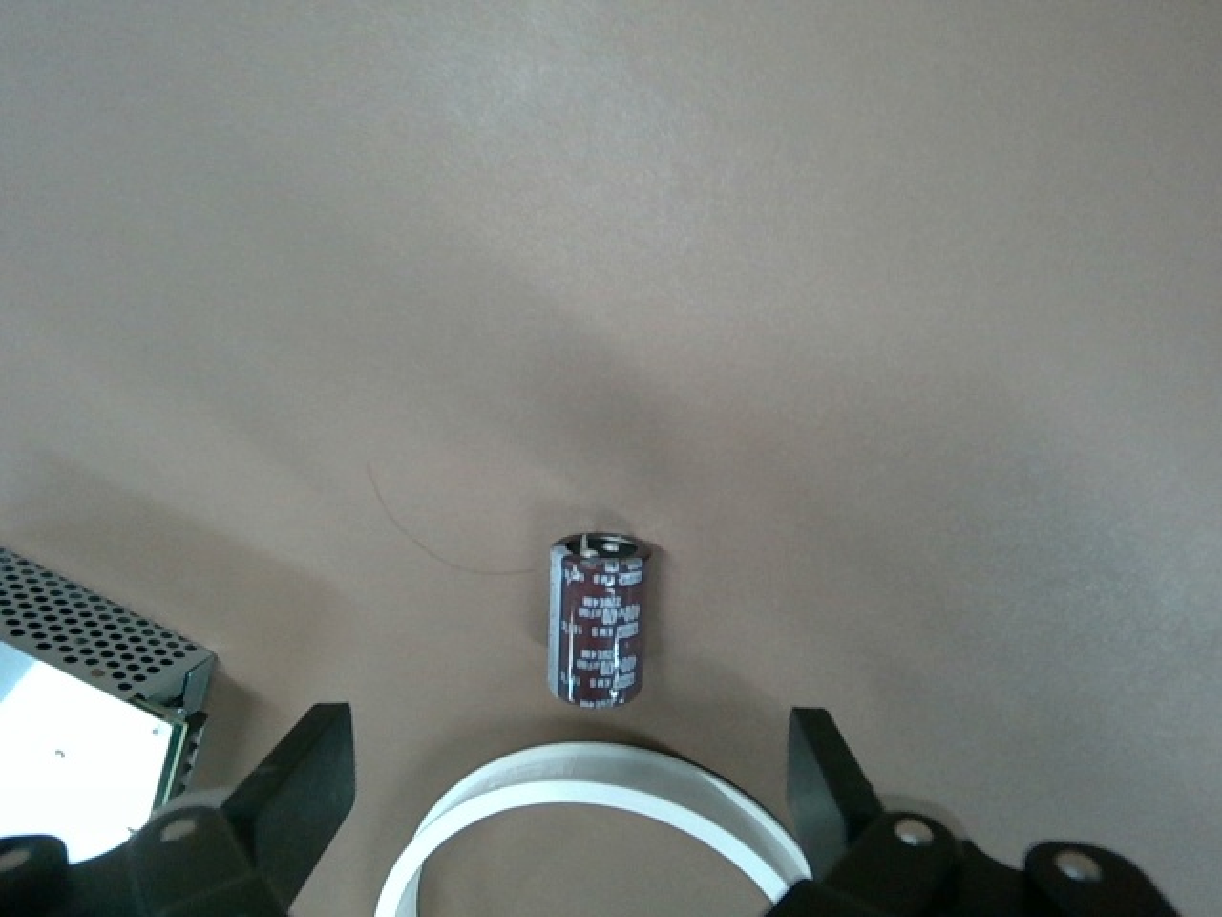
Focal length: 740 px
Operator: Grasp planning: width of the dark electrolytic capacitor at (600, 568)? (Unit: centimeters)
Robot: Approximately 2.7 centimeters
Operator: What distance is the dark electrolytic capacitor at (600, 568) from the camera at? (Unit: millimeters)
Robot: Approximately 210 millimeters
